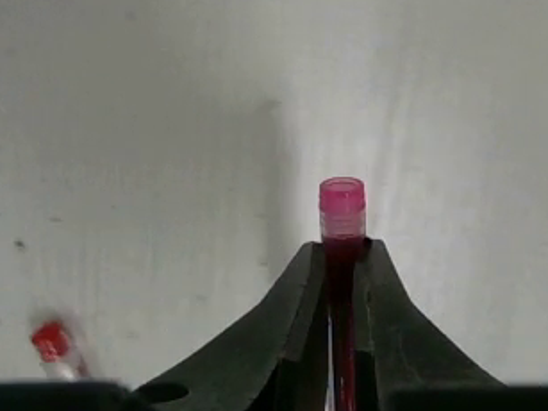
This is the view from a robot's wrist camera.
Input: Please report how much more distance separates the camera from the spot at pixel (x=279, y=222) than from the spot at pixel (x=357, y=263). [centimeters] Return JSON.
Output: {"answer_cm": 7}
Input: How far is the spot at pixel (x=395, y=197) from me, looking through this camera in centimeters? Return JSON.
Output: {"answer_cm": 20}
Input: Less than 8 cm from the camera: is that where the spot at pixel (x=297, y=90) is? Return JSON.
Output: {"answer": false}
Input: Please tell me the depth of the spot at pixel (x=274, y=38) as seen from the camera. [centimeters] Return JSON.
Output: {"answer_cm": 18}
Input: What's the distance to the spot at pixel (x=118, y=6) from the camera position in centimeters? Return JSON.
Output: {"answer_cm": 18}
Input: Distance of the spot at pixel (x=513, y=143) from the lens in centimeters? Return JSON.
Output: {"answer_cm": 20}
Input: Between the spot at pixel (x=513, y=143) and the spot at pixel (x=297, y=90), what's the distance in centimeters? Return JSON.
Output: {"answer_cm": 6}
